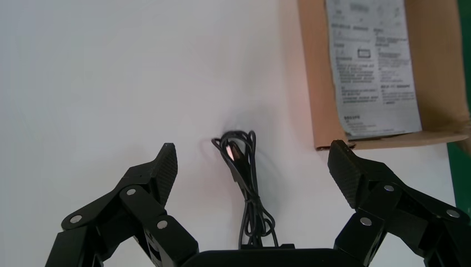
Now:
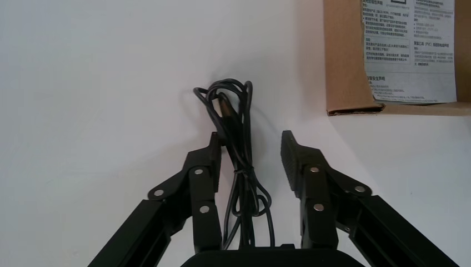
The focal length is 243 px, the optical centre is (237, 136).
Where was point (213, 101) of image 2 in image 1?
[227, 148]
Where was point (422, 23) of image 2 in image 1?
[385, 71]
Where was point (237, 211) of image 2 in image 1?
[249, 232]
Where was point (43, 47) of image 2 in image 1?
[103, 117]
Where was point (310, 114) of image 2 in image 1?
[301, 150]
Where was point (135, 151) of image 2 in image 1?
hidden
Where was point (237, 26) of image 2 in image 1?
[241, 88]
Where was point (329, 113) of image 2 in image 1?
[316, 149]
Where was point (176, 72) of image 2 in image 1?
[196, 127]
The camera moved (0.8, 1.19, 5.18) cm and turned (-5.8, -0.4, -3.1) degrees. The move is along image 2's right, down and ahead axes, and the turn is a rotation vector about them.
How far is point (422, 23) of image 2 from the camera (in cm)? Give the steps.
In image 1: (385, 71)
Lens distortion: small
With the camera's turn undone = (385, 71) rotated by (5.8, 0.4, 3.1) degrees = (396, 52)
Parallax in y = 52 - 23 = 29 px
Pixels from centre = 52 - 136 = -84 px
Depth = (focal length * move down - pixels from centre * move ahead) / parallax = (243 * 1.19 - (-84) * 5.18) / 29 = (289.17 - (-435.12)) / 29 = 724.29 / 29 = 25.0 cm
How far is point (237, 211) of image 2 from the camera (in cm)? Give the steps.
In image 1: (249, 232)
Lens distortion: small
With the camera's turn undone = (249, 232) rotated by (5.8, 0.4, 3.1) degrees = (246, 205)
Parallax in x = 246 - 237 = 9 px, too small to triangulate
Depth ~ 17.1 cm
